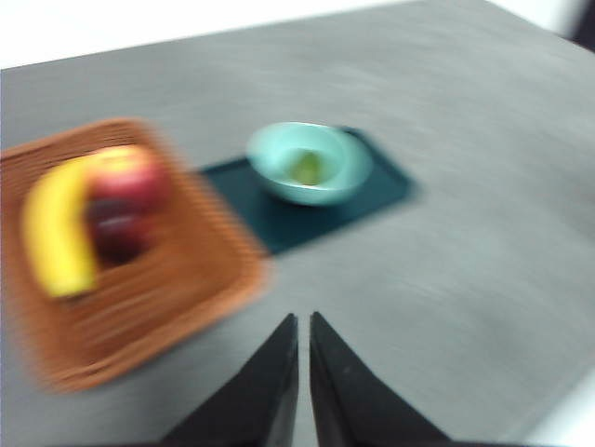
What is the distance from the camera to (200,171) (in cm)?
54.6

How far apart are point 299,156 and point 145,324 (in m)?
0.262

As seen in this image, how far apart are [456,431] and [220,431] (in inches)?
14.01

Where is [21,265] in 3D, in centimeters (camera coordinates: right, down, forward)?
(-25.5, 3.8, 38.2)

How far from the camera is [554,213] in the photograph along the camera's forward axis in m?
0.556

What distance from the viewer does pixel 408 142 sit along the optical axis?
63.3 cm

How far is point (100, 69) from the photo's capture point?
0.693 m

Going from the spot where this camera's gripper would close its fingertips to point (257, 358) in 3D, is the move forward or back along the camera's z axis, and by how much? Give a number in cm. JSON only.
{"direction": "back", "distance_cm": 2.8}

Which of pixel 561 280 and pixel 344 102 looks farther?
pixel 344 102

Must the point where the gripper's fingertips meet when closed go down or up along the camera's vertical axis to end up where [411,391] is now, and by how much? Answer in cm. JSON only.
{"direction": "down", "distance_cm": 12.1}

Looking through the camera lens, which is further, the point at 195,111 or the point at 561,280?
the point at 195,111

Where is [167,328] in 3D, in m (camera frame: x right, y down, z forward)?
(-0.109, 0.083, 0.338)

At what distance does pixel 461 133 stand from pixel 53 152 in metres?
0.561

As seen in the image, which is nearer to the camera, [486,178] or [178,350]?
[178,350]

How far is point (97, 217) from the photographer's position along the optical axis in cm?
39.4

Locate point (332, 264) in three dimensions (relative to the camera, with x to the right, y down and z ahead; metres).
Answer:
(0.031, 0.044, 0.468)

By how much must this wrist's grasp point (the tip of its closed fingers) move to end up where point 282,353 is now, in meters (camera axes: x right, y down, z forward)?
(-0.006, 0.000, -0.027)

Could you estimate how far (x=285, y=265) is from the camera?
18.17 inches

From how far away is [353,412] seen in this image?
2.91 inches

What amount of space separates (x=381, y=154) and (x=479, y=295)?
0.243 m

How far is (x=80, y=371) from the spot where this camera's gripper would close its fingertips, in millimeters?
254

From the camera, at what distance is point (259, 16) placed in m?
0.858

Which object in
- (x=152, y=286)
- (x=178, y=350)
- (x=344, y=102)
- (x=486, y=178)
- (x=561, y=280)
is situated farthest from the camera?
(x=344, y=102)

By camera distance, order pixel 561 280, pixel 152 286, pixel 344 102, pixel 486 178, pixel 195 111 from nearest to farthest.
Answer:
pixel 152 286 < pixel 561 280 < pixel 486 178 < pixel 195 111 < pixel 344 102

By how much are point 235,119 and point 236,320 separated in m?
0.339

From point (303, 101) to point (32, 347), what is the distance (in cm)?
51.2

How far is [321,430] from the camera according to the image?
10.7cm
